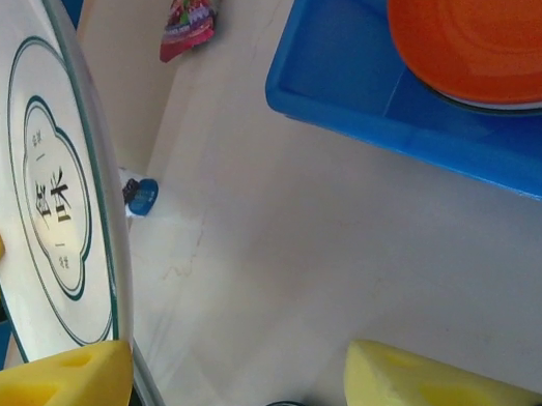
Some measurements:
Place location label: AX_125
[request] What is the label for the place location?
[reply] AX_125
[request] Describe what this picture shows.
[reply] A pale surface holds a blue tray with an orange dish on it, a pink packet and a white item with green lines and dark characters, with yellow gripper fingers at the bottom.
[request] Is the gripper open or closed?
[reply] The gripper is open, with a gap between its yellow fingers.
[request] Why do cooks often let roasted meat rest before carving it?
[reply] Resting helps the meat keep more of its juices when it is cut.
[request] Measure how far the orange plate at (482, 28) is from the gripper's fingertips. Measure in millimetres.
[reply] 202 millimetres
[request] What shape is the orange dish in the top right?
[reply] Round, partly out of view.
